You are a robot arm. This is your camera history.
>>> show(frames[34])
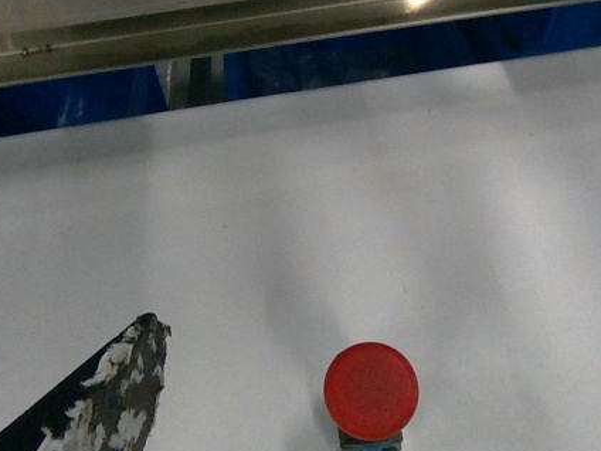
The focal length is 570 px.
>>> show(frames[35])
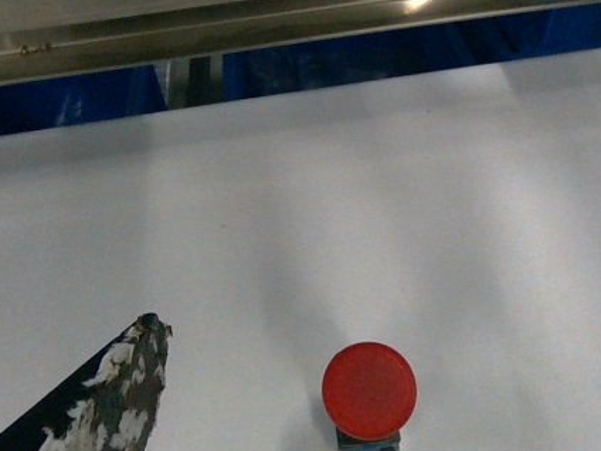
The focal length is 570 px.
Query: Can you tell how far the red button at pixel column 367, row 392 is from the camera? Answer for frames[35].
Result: 8.9 inches
